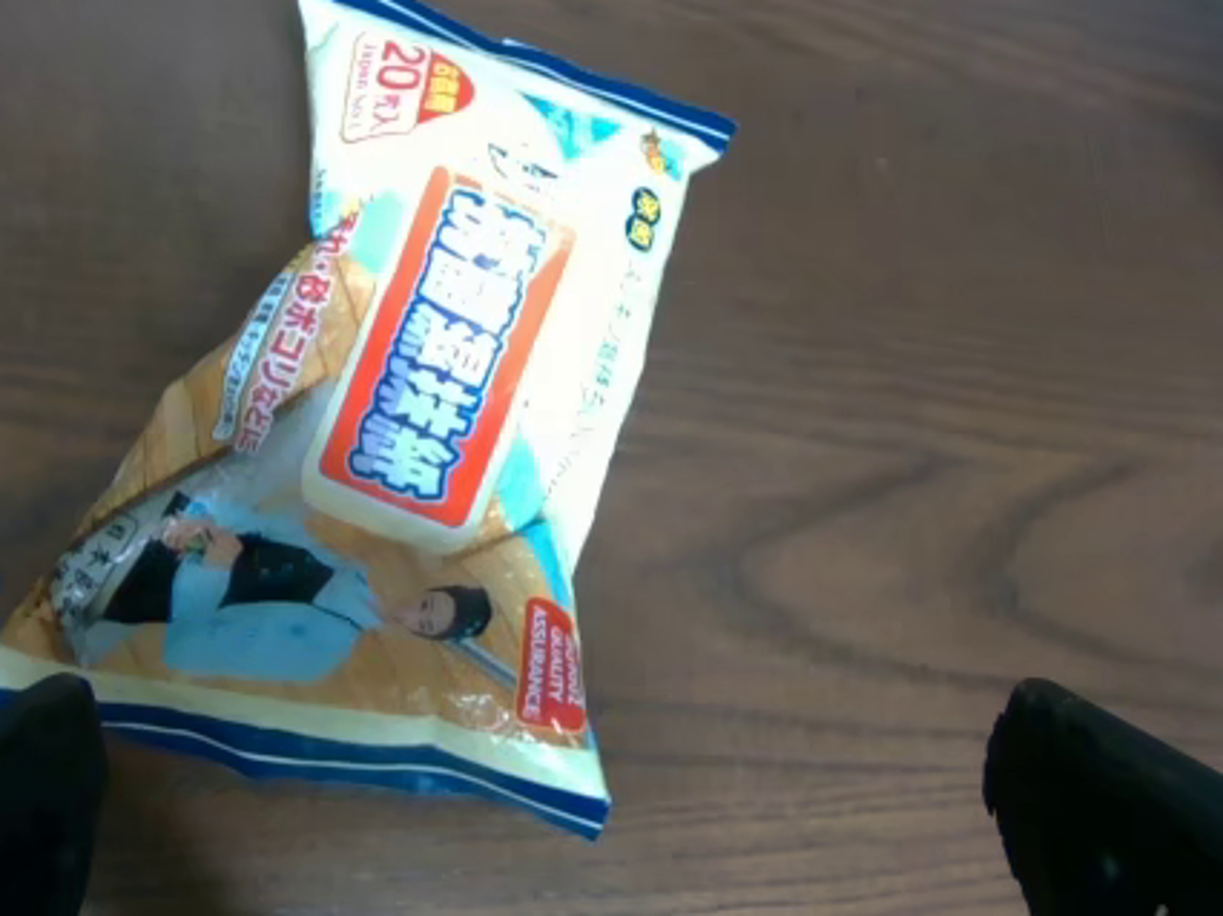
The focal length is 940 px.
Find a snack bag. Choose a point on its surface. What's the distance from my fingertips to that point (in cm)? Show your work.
Where the fingertips would meet: pixel (532, 729), depth: about 9.5 cm
Snack bag: pixel (300, 604), depth: about 20.3 cm
Forward = object depth - fingertip depth = 20.3 - 9.5 = 10.8 cm
Right of the fingertips: about -5.2 cm
Down from the fingertips: about 1.1 cm
Total distance = sqrt(forward^2 + right^2 + down^2) = sqrt(10.8^2 + (-5.2)^2 + 1.1^2) = 12.0 cm
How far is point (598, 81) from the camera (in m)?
0.282
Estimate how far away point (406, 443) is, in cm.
22.5
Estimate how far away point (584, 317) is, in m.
0.244
